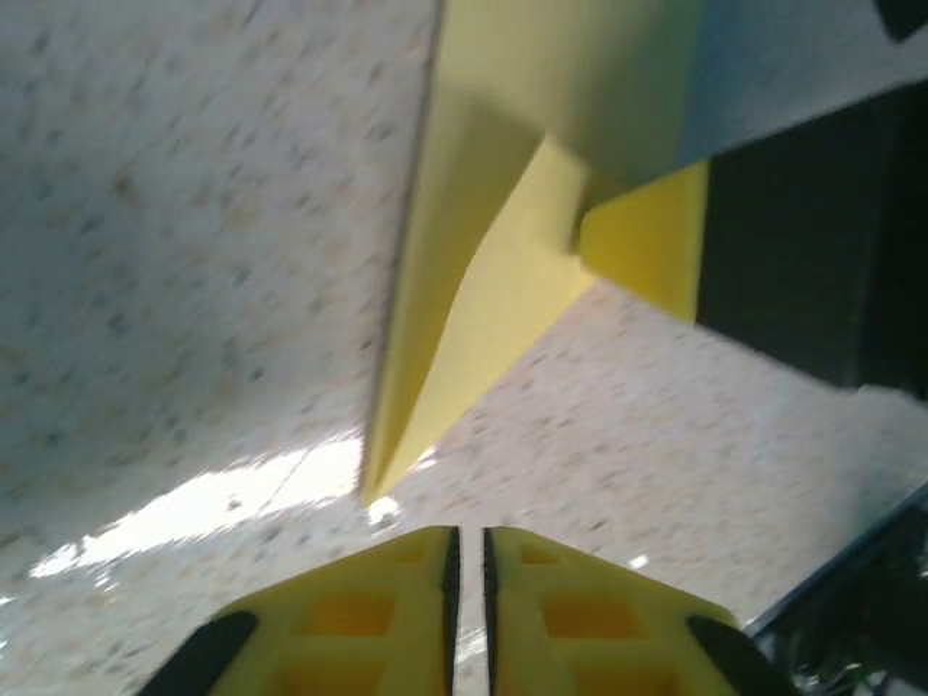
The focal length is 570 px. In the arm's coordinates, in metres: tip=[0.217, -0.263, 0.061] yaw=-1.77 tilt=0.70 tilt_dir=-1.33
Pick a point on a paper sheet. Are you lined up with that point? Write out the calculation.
Paper sheet: at (556, 90)
Going straight down, the gripper lands at: (340, 456)
Error right in the image ≈ 0.066 m
Error up in the image ≈ 0.091 m
Image right, in the arm's axes = (cos(yaw), sin(yaw)) = (cos(-1.77), sin(-1.77)) = (-0.198, -0.980)
Image up, in the arm's axes = (-sin(yaw), cos(yaw)) = (0.980, -0.198)
Move = error right × image right + error up × image up = 0.066 × (-0.198, -0.980) + 0.091 × (0.980, -0.198) = (0.076, -0.083) m
Target = tip + move = (0.217, -0.263) + (0.076, -0.083) = (0.293, -0.346) m
Length of the move = √(0.076² + (-0.083)²) = 0.113 m
Lined up (within 0.02 m)? 0.113 ≥ 0.02, so no
